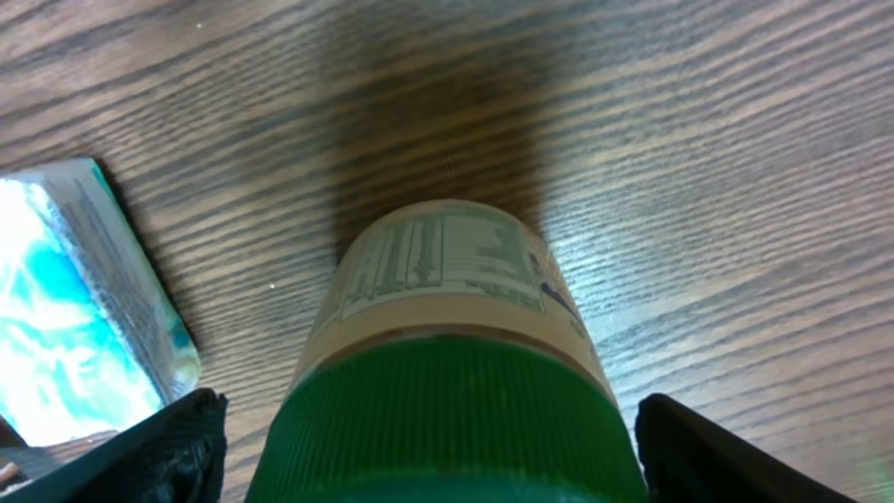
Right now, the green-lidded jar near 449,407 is 3.7 centimetres from the gripper tips.
